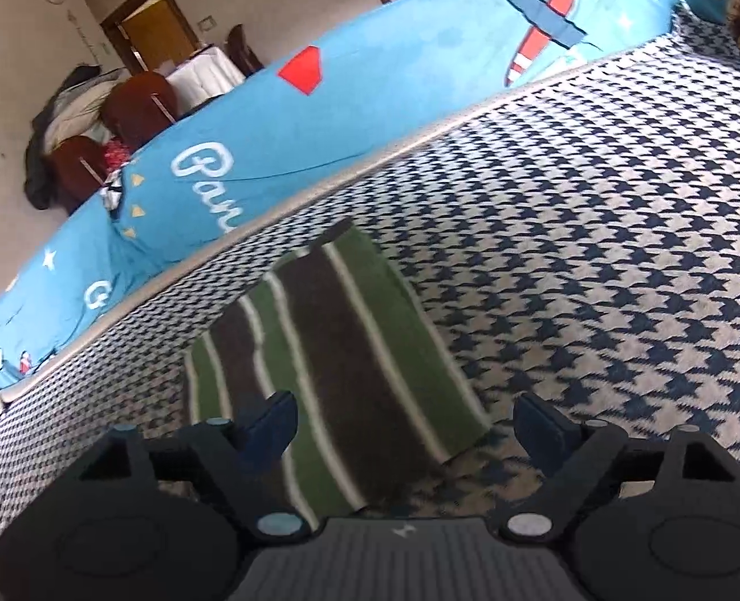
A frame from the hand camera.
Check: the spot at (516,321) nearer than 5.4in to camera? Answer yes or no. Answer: No
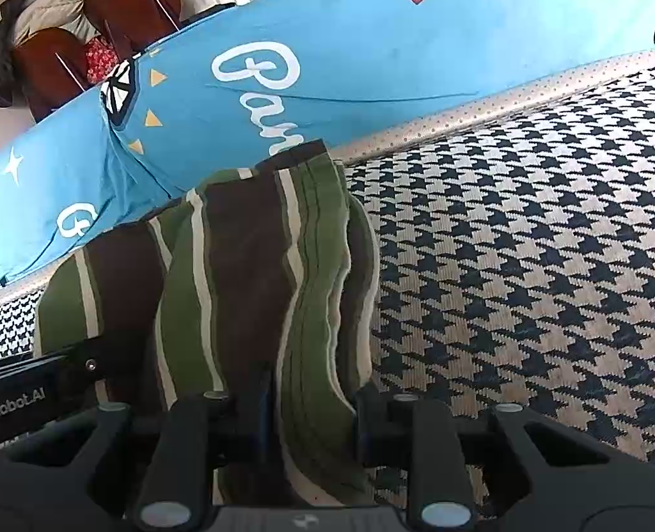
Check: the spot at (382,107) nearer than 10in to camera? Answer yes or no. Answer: No
